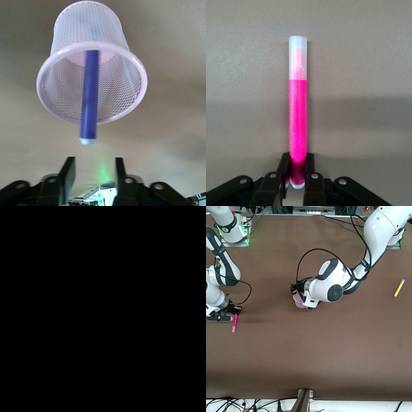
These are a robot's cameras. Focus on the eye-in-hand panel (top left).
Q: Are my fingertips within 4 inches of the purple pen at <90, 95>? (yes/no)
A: Yes.
